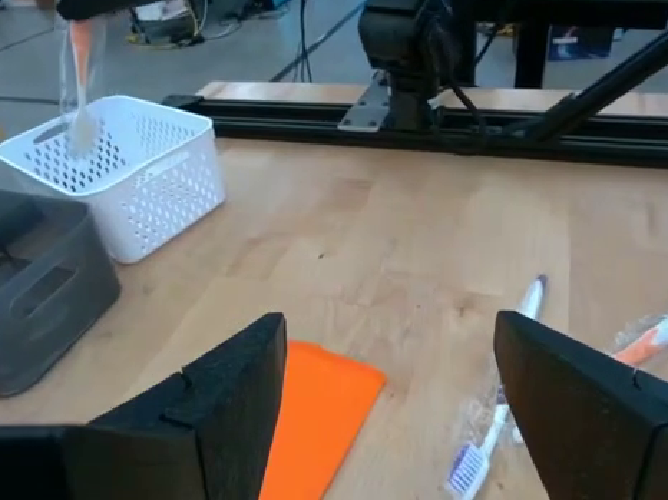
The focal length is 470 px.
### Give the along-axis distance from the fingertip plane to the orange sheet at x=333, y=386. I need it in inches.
6.2

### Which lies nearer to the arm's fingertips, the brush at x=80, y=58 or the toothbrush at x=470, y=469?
toothbrush

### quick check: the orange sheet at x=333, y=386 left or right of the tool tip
left

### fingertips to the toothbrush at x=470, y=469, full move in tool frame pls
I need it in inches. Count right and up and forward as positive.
(2.3, -5.7, 3.9)

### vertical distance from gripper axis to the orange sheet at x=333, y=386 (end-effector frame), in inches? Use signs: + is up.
-5.2

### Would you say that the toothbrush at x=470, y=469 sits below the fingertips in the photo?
yes

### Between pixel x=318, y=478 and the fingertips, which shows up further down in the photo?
pixel x=318, y=478

